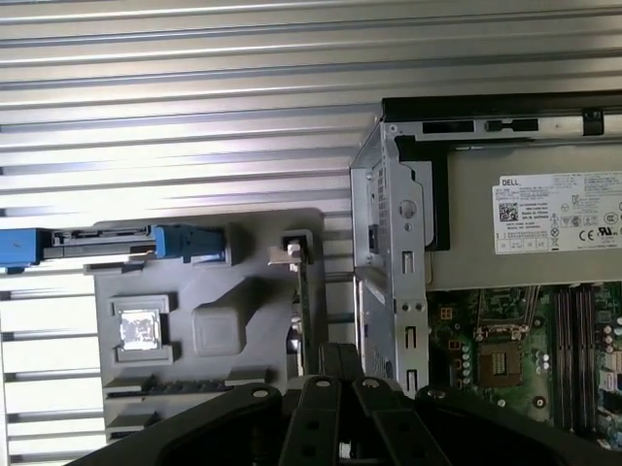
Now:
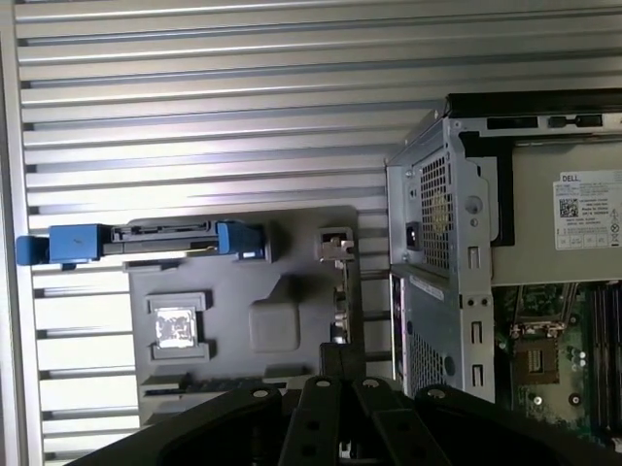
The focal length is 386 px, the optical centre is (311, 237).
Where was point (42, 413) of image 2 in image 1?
[7, 415]
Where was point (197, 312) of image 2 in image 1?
[161, 314]
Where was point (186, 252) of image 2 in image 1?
[128, 256]
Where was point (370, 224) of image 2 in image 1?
[336, 227]
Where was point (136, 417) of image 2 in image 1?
[101, 420]
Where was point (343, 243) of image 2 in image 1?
[290, 247]
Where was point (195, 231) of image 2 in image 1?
[136, 235]
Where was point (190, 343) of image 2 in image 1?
[154, 345]
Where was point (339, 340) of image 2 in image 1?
[295, 342]
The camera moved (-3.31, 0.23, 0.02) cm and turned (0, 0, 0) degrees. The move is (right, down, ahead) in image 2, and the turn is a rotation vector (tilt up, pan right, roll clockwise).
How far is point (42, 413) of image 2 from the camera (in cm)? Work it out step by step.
In image 1: (7, 415)
Lens distortion: small
With the camera's turn undone = (7, 415) rotated by (0, 0, 0) degrees = (7, 415)
Shift in x = 7 - 42 = -35 px
Pixels from centre = 7 - 311 = -304 px
Depth = (focal length * move right - pixels from centre * move ahead) / shift = (386 * (-3.31) - (-304) * 0.02) / (-35) = (-1277.66 - (-6.08)) / (-35) = -1271.58 / (-35) = 36.3 cm
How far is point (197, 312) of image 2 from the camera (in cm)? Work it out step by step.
In image 1: (161, 314)
Lens distortion: small
With the camera's turn undone = (161, 314) rotated by (0, 0, 0) degrees = (161, 314)
Shift in x = 161 - 197 = -36 px
Pixels from centre = 161 - 311 = -150 px
Depth = (focal length * move right - pixels from centre * move ahead) / shift = (386 * (-3.31) - (-150) * 0.02) / (-36) = (-1277.66 - (-3)) / (-36) = -1274.66 / (-36) = 35.4 cm
